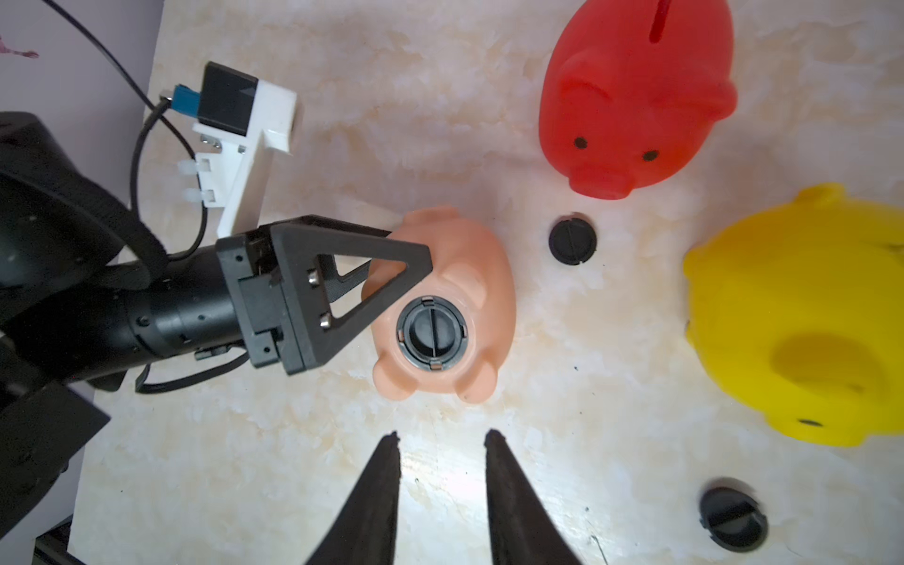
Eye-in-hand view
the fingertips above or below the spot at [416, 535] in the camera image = Above.
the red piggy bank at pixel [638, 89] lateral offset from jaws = Right: 10 centimetres.
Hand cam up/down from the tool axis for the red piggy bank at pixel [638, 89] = Up.
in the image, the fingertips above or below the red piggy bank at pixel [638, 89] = Below.
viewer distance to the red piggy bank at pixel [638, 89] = 16 centimetres.
